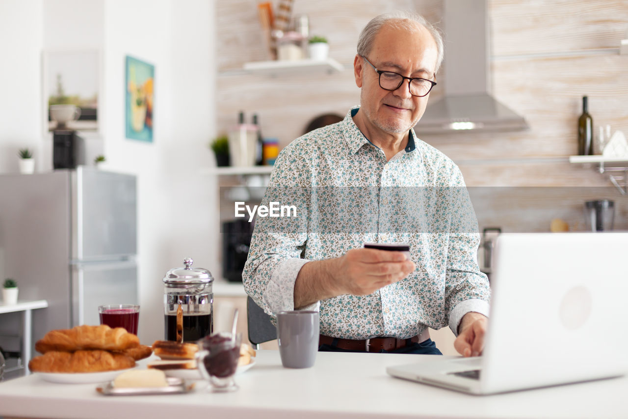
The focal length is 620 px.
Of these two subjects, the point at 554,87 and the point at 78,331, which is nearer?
the point at 78,331

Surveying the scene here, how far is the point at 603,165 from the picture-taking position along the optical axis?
3.40 m

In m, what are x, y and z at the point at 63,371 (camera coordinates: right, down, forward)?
(-0.39, 0.25, 0.98)

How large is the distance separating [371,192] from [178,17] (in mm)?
2947

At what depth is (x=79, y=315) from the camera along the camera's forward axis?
2.97 meters

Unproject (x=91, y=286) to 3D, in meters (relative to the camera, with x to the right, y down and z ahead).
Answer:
(-1.09, 0.38, 3.05)

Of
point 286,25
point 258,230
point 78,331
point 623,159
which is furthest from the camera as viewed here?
point 286,25

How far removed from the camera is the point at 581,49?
3.45 m

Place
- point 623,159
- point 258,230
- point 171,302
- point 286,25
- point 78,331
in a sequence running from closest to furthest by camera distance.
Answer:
1. point 78,331
2. point 171,302
3. point 258,230
4. point 623,159
5. point 286,25

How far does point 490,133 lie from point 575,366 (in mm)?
2768

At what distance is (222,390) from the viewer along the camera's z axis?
93cm

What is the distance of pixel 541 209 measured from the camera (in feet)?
11.5

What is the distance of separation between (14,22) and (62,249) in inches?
51.6

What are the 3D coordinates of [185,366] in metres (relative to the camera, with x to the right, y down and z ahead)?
(-0.21, 0.25, 1.00)

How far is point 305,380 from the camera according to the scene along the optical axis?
100 centimetres

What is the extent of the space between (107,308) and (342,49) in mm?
2890

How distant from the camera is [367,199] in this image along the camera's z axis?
165 centimetres

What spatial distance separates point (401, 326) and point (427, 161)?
47cm

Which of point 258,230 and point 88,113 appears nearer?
point 258,230

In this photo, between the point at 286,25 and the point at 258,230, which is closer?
the point at 258,230

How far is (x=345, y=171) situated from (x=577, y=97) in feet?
7.67

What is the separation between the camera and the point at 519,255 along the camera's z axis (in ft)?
2.87

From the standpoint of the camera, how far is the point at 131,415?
0.87 metres
